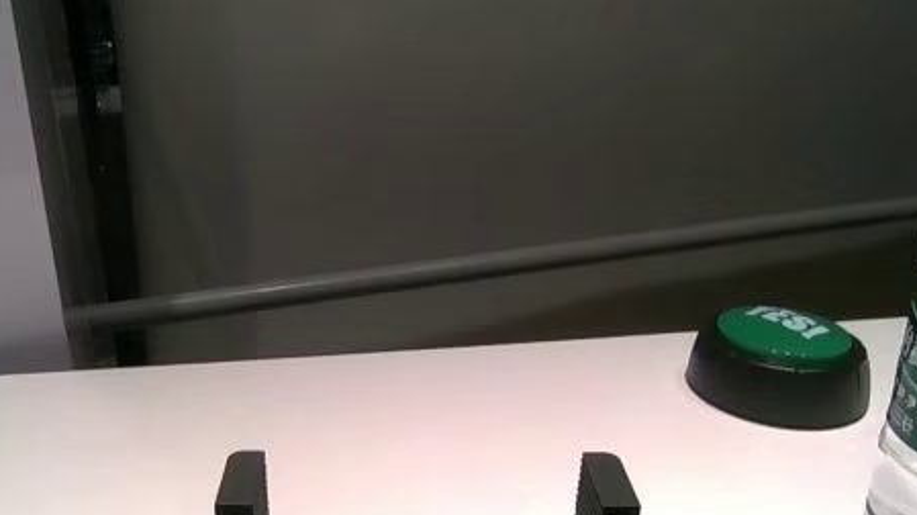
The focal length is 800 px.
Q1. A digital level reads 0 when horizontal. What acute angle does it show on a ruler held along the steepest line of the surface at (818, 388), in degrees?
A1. 75 deg

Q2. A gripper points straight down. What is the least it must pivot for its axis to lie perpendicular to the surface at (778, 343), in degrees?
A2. 13 deg

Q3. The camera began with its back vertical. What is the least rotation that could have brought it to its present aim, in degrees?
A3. 20 deg

